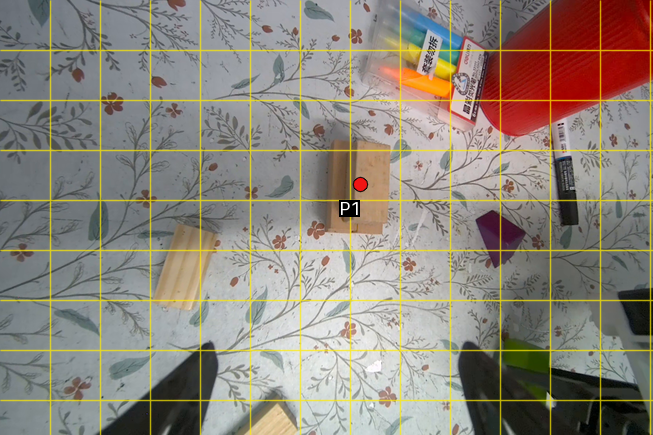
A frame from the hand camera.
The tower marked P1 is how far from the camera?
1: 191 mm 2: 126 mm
1
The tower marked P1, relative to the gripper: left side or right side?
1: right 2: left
1
